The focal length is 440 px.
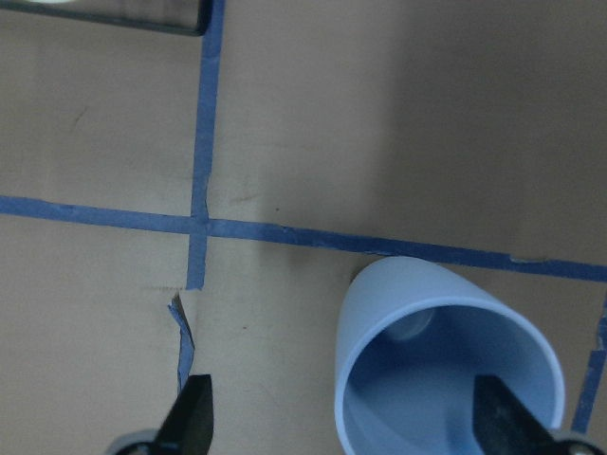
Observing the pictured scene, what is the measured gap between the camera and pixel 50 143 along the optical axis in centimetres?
24.1

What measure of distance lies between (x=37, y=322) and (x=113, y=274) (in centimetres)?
5.6

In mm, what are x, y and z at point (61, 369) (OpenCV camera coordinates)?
(-148, 85, 265)

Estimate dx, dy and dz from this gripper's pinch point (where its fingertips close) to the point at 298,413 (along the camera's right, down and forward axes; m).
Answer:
(-0.017, 0.056, 0.109)

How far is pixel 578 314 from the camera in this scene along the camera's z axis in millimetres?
255

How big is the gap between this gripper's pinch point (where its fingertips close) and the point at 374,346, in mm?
92

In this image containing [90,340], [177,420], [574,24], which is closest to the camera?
[177,420]

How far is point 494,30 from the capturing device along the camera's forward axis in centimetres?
22.8

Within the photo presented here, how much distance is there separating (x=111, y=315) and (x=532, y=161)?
0.834ft

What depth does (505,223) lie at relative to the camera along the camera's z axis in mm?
246

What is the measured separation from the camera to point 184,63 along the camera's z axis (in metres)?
0.232

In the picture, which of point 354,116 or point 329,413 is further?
point 329,413

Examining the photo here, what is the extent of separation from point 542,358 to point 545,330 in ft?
0.326

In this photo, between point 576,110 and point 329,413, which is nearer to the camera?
point 576,110

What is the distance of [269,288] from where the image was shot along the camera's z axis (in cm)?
25.5

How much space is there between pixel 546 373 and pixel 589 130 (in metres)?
0.142

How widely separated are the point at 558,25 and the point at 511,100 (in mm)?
44

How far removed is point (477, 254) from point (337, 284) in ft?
0.267

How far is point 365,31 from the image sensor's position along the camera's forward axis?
0.750ft

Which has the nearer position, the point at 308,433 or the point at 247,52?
the point at 247,52

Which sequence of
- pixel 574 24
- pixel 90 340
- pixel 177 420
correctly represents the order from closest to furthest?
1. pixel 177 420
2. pixel 574 24
3. pixel 90 340

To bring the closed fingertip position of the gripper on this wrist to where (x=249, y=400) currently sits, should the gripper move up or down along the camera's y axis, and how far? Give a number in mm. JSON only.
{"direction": "down", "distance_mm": 47}

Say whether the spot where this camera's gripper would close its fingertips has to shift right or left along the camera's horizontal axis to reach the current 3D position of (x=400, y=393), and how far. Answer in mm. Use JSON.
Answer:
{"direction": "right", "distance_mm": 34}

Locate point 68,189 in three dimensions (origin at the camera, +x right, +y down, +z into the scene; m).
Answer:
(-0.132, -0.022, 0.245)

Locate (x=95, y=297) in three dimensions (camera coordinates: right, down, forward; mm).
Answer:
(-123, 40, 257)

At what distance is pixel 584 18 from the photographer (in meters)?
0.226

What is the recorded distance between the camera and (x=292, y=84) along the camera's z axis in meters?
0.234
